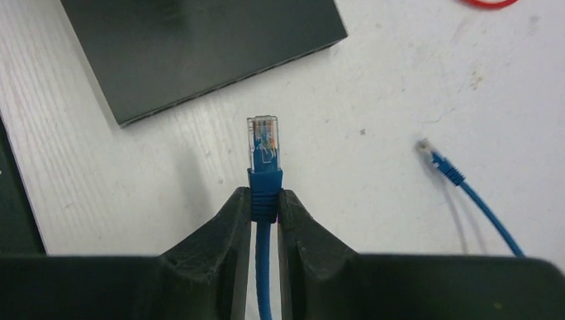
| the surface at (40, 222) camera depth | 19.8cm |
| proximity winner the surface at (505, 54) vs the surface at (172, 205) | The surface at (172, 205) |
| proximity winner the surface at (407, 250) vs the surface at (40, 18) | The surface at (40, 18) |
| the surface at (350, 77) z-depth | 27.2cm |
